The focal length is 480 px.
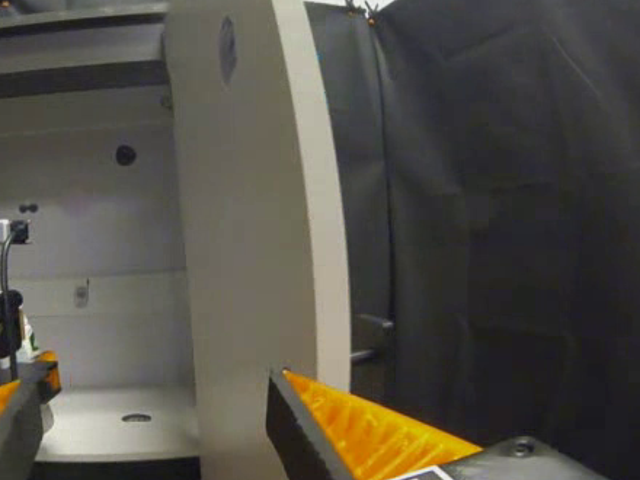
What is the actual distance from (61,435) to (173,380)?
27.2 cm

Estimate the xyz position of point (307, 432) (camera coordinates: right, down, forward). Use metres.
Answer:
(0.001, 0.060, 0.120)

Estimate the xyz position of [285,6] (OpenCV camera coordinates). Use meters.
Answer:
(-0.008, -0.111, 0.176)

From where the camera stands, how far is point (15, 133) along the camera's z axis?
67.3cm

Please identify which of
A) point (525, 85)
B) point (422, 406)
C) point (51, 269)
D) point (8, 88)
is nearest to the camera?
point (8, 88)

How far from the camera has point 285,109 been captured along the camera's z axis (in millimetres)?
186

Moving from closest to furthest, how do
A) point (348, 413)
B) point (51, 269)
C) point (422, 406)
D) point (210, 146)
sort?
point (348, 413) → point (210, 146) → point (51, 269) → point (422, 406)

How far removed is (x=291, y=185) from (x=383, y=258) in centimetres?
107.5

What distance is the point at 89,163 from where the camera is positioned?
0.732m

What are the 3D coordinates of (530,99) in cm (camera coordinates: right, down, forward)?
(46.4, -29.1, 86.9)

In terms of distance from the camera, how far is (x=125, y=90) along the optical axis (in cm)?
75.6

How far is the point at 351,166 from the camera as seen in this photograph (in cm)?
121.7

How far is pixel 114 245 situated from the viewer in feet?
2.463

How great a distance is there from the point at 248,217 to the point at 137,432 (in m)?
0.494

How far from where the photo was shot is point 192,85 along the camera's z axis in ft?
1.227

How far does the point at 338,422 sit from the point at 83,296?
0.731 meters

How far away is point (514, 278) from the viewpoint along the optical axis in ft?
3.117

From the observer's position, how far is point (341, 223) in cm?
18.5

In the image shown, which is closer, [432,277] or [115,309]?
[115,309]

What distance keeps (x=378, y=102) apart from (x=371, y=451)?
4.151ft

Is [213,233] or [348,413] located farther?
[213,233]

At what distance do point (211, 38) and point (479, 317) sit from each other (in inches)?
37.06

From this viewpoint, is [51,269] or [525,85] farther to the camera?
[525,85]
